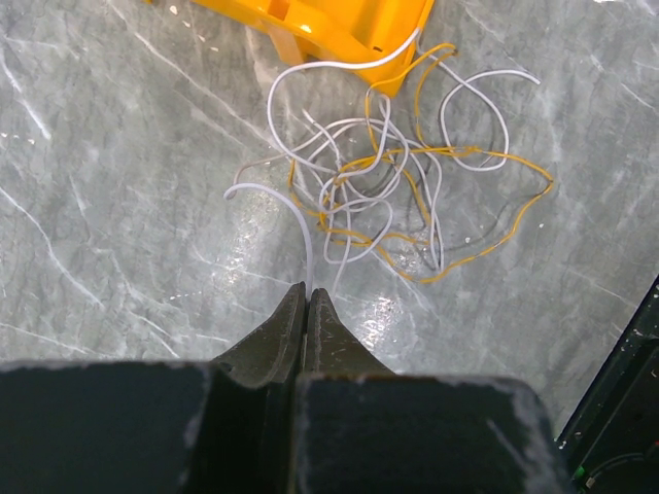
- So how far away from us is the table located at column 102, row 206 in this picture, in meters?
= 0.238
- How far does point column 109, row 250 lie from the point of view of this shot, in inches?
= 9.5
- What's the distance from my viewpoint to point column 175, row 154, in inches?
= 9.1
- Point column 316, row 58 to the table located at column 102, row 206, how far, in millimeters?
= 151
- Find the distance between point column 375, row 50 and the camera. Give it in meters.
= 0.175
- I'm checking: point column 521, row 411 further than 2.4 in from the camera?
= No.
